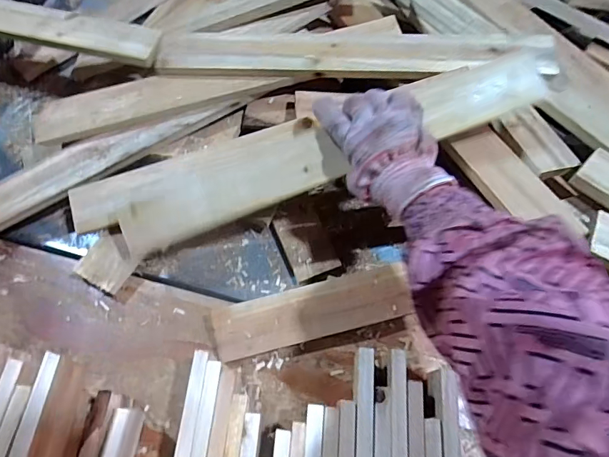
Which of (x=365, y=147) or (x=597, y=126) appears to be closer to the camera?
(x=365, y=147)

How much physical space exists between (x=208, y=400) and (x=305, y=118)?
336mm

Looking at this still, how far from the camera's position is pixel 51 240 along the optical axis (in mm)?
546

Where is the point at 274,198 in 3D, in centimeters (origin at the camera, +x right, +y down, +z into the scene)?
(-3.5, -3.4, 47.5)

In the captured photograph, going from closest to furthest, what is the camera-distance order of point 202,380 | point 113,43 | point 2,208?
1. point 202,380
2. point 2,208
3. point 113,43

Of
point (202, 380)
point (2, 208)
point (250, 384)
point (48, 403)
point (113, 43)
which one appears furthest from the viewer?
point (113, 43)

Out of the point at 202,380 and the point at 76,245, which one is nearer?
the point at 202,380

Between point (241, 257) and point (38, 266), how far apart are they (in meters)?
0.264

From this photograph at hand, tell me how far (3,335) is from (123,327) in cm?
14.5

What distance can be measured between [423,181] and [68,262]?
44.5 cm

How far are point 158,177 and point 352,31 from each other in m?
0.314

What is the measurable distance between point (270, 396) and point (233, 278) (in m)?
0.152

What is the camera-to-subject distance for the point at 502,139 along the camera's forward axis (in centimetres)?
51.5

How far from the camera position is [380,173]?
16.39 inches

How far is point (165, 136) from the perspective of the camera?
544mm

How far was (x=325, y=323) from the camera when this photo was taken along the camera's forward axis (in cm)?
47.4

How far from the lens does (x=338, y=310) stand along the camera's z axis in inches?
18.75

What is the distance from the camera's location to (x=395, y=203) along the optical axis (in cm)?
39.8

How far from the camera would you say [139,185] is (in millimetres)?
500

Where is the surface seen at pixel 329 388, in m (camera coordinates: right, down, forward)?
(0.027, 0.178, 0.465)

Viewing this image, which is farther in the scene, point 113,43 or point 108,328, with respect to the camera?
point 113,43

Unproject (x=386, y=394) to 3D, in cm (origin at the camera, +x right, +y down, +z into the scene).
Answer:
(7.8, 16.0, 40.8)

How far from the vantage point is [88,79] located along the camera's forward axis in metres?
0.676
